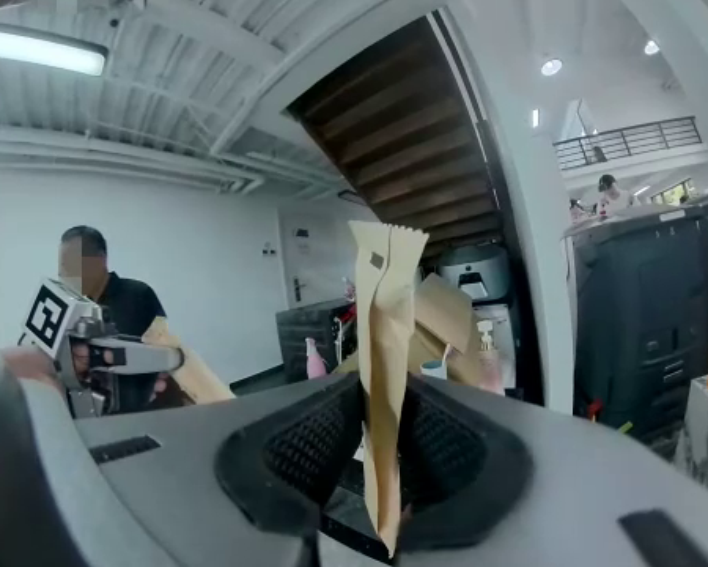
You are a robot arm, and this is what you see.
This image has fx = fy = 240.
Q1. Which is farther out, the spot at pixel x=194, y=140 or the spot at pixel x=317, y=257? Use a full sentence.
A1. Seen from the camera, of the spot at pixel x=194, y=140 and the spot at pixel x=317, y=257 the further one is the spot at pixel x=317, y=257.

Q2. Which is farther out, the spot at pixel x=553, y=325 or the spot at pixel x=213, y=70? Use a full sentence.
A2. Seen from the camera, of the spot at pixel x=553, y=325 and the spot at pixel x=213, y=70 the further one is the spot at pixel x=213, y=70.

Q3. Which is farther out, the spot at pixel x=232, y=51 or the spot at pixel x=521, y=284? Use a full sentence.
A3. Seen from the camera, of the spot at pixel x=232, y=51 and the spot at pixel x=521, y=284 the further one is the spot at pixel x=521, y=284.

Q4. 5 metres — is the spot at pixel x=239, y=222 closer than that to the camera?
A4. yes

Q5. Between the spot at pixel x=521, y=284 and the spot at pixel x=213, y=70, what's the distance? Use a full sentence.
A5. Measured point to point, the spot at pixel x=521, y=284 and the spot at pixel x=213, y=70 are 3.28 metres apart.

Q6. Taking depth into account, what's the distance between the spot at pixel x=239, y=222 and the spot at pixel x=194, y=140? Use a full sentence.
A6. The spot at pixel x=239, y=222 and the spot at pixel x=194, y=140 sit about 1.05 metres from each other.

